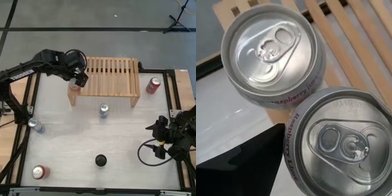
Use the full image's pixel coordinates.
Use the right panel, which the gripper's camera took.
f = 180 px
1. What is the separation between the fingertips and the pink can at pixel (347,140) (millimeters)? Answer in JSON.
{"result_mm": 26}
